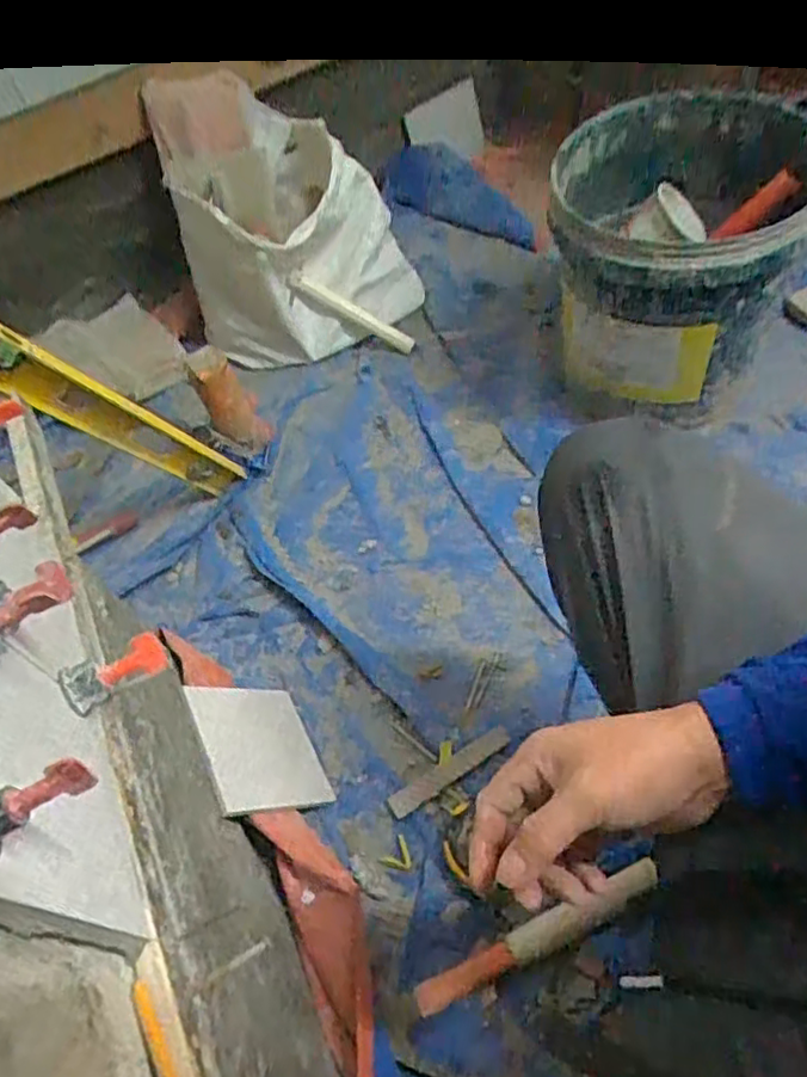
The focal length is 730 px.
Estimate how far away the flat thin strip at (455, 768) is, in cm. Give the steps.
Endpoints: (390, 813), (506, 731)
True span ≈ 15.6 cm
Span in pixels = sqrt((506 - 390)^2 + (813 - 731)^2) = 142 px
Distance from the camera = focal length * true span / span in pixels = 730 * 15.6 / 142 = 80.2 cm
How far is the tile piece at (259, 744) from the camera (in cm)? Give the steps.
Endpoints: (183, 687), (335, 800)
True span ≈ 20.5 cm
Span in pixels = sqrt((335 - 183)^2 + (800 - 687)^2) = 189 px
Distance from the camera = focal length * true span / span in pixels = 730 * 20.5 / 189 = 79.2 cm
